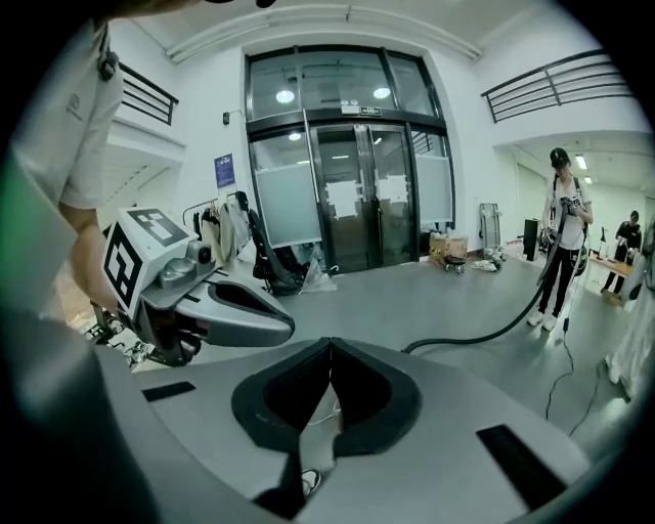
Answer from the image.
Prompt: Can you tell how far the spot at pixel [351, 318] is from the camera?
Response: about 1.58 m

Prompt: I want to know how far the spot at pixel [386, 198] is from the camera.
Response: about 2.35 m

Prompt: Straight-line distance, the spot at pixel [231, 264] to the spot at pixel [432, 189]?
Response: about 3.47 m

